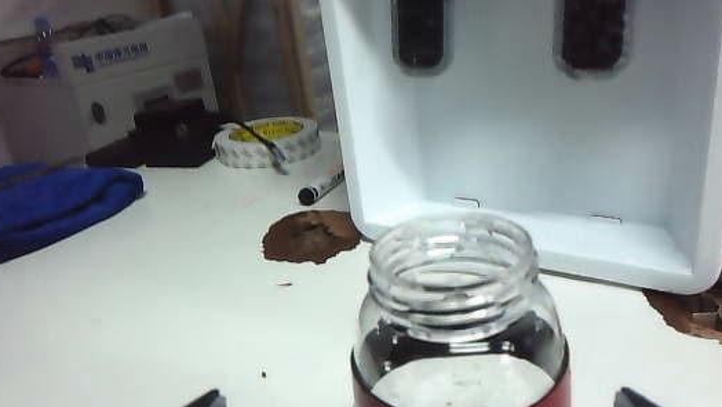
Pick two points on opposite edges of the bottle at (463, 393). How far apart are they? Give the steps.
Physical size ≈ 6.0 cm
Opposite edges: (354, 393), (569, 393)
Size in pixels = 569 − 354 = 215 px
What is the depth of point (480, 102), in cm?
42.8
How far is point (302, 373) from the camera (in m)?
0.338
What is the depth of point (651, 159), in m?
0.390
